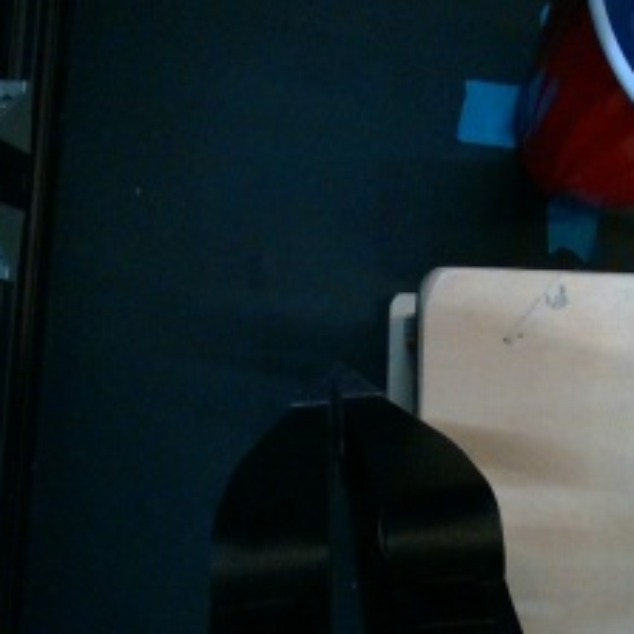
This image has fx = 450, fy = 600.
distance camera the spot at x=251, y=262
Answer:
around 25.9cm
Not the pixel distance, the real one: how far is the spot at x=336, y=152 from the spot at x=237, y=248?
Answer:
around 7.1cm
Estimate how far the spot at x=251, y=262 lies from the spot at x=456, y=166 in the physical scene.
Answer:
around 12.5cm
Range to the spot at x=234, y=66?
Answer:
around 26.2cm
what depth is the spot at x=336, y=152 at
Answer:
around 25.7cm
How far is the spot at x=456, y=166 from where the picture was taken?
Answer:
around 25.3cm
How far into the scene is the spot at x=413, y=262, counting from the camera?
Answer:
around 25.3cm
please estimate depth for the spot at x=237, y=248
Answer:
around 26.0cm
